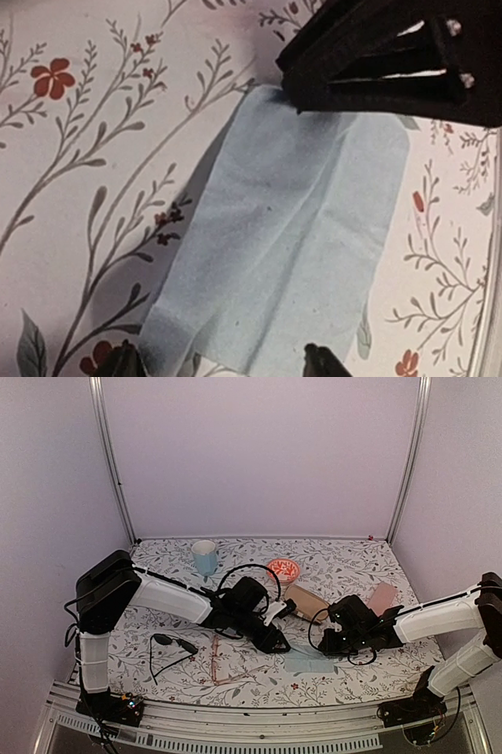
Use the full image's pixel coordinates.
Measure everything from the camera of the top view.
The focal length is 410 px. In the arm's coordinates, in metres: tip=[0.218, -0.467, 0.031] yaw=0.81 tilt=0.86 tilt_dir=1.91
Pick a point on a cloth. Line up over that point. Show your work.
Cloth: at (296, 237)
Where the gripper would land: (192, 354)
Error right in the image ≈ 0.044 m
Error up in the image ≈ 0.038 m
Image right, in the arm's axes = (cos(yaw), sin(yaw)) = (cos(0.81), sin(0.81)) = (0.689, 0.724)
Image up, in the arm's axes = (-sin(yaw), cos(yaw)) = (-0.724, 0.689)
Move = error right * image right + error up * image up = 0.044 * (0.689, 0.724) + 0.038 * (-0.724, 0.689) = (0.003, 0.058) m
Goal = tip + move = (0.218, -0.467) + (0.003, 0.058) = (0.221, -0.409) m
Length of the move = sqrt(0.003^2 + 0.058^2) = 0.058 m
Lined up already (within 0.02 m)? 0.058 >= 0.02, so no
